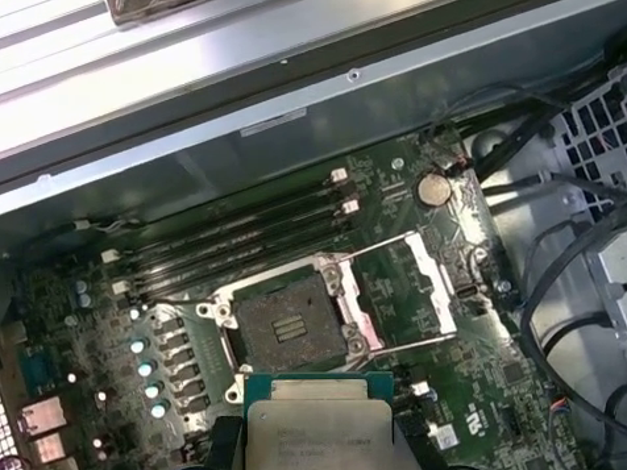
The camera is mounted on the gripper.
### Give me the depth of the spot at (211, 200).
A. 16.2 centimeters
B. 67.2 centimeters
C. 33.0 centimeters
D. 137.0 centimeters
C. 33.0 centimeters

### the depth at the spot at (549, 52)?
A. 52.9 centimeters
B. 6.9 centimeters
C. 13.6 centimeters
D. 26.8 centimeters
D. 26.8 centimeters

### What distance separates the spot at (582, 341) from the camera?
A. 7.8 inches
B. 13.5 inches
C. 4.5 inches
B. 13.5 inches

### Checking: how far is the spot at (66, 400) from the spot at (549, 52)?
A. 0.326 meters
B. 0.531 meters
A. 0.326 meters

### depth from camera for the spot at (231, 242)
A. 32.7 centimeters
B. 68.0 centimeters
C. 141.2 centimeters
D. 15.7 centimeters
A. 32.7 centimeters

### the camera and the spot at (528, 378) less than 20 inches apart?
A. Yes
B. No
A. Yes

